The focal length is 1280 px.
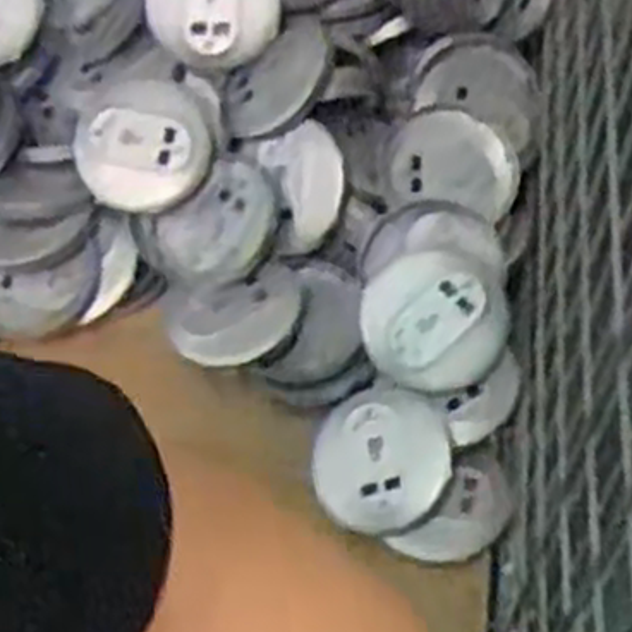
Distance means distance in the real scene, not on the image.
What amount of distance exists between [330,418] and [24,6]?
0.460 meters

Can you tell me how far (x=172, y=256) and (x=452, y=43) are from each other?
13.79 inches

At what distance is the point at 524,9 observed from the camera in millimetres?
1256

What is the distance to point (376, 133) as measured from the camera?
1.210 metres

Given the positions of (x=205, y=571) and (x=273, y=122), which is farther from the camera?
(x=273, y=122)

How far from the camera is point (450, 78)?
1.247 meters

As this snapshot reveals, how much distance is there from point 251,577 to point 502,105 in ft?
3.114

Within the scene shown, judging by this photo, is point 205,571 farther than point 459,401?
No

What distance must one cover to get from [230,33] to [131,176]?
163 mm

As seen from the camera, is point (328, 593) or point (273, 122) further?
point (273, 122)

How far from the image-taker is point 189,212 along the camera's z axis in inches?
46.26

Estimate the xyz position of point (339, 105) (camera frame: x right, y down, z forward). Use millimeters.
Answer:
(22, -197, 1206)

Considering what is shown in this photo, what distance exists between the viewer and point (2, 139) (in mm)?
1203

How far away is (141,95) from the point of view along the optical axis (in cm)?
115.6

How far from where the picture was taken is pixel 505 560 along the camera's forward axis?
117.5 cm

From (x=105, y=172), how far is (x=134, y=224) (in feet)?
0.177

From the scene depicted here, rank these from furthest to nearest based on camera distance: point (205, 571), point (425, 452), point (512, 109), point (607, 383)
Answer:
point (512, 109) → point (425, 452) → point (607, 383) → point (205, 571)

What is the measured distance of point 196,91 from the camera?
1.188 metres

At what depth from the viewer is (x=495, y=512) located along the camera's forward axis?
1.121 meters

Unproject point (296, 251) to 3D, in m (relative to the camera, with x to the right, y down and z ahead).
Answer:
(-0.018, -0.059, 1.173)

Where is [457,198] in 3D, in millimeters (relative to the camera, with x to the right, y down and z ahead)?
(127, -106, 1156)

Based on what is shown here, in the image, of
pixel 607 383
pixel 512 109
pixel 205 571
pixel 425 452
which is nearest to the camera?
pixel 205 571

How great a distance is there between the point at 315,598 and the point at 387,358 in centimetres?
80.6
